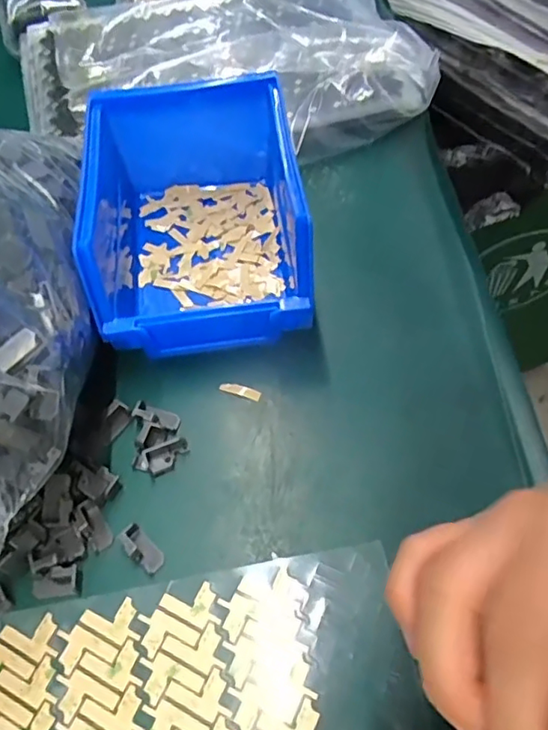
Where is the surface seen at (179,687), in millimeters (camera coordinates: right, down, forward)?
(-37, 127, 226)

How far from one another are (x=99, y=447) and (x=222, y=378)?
0.069m

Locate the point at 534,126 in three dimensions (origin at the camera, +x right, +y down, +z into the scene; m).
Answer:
(0.243, -0.223, 0.539)

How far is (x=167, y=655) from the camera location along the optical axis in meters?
0.232

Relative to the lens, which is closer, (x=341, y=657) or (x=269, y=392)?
(x=341, y=657)

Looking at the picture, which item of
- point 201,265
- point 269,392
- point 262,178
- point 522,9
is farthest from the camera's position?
point 522,9

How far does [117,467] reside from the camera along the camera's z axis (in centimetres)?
27.7

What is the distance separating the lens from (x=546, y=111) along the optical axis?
524 millimetres

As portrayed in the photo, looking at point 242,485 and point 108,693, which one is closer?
point 108,693

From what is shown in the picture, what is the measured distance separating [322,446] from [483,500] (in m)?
0.076

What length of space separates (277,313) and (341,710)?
0.168 metres

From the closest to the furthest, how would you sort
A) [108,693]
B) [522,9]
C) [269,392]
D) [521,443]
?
[108,693] < [521,443] < [269,392] < [522,9]

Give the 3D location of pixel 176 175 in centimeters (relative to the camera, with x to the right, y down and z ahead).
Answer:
(-6.1, -11.8, 36.0)

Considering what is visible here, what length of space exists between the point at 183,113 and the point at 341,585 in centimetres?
26.4

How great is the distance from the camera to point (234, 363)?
0.987 ft

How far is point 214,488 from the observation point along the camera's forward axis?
0.884 ft

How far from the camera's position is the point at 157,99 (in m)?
0.319

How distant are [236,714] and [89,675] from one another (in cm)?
6.1

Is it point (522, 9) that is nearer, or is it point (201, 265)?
point (201, 265)

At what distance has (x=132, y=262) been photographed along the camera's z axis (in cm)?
33.7

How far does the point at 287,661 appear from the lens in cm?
23.0

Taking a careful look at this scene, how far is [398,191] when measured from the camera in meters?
0.366

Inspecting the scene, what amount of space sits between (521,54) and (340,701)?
1.723 ft
